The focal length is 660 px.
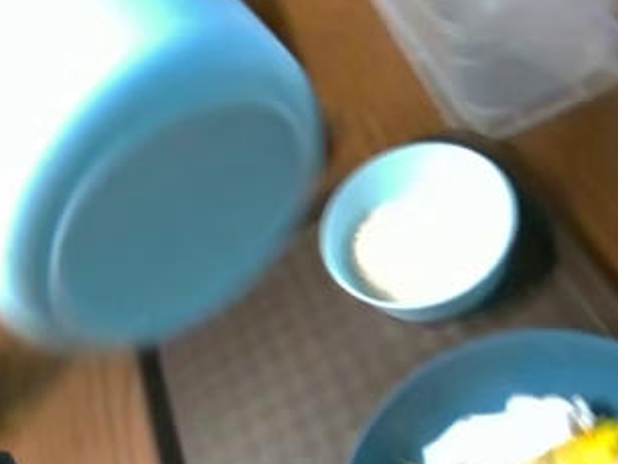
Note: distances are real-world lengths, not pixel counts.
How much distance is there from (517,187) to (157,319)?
382 mm

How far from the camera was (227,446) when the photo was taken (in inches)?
16.71

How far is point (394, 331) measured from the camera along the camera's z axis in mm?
425

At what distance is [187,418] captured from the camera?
44.8cm

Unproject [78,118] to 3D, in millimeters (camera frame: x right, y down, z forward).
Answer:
(-28, -14, 81)

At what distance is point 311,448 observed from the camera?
0.402 m

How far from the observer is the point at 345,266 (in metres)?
0.428

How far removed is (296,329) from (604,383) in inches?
7.95

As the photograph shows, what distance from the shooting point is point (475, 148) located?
48.3 centimetres

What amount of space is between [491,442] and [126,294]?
29.4 cm

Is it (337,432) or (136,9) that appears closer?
(136,9)

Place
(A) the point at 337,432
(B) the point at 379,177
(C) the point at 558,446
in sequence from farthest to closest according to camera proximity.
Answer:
(B) the point at 379,177
(A) the point at 337,432
(C) the point at 558,446

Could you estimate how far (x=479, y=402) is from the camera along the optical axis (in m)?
0.357

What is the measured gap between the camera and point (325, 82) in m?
0.584

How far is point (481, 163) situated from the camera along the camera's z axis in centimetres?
41.4

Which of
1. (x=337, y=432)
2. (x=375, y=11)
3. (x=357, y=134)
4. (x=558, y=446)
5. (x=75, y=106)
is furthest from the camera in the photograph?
(x=375, y=11)

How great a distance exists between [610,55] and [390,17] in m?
0.196

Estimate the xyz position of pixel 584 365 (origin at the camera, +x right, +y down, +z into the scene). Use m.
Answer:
(0.143, 0.069, 0.335)

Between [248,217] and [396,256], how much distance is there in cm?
33.4

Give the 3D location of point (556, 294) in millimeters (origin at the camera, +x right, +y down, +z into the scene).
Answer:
(151, 38, 397)

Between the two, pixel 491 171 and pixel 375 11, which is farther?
pixel 375 11

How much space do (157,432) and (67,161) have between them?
0.398 m

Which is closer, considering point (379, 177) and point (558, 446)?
point (558, 446)
